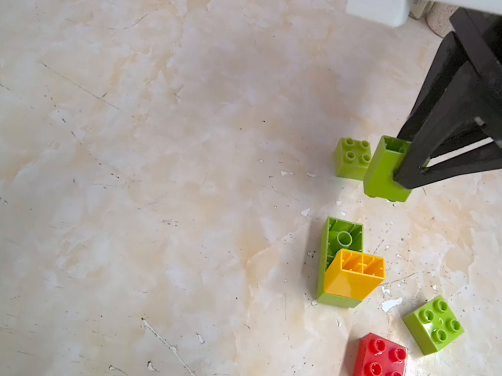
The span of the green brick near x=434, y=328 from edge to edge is 3.6 centimeters.
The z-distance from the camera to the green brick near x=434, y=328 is 26.1 centimeters.
